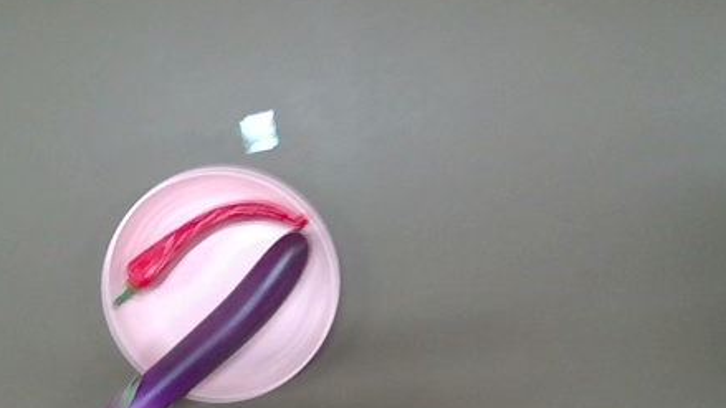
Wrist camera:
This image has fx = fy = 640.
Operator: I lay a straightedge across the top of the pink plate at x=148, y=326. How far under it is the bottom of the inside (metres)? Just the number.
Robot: 0.019
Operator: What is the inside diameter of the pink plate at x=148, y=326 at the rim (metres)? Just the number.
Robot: 0.187
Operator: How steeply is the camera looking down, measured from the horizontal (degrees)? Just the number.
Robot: 85
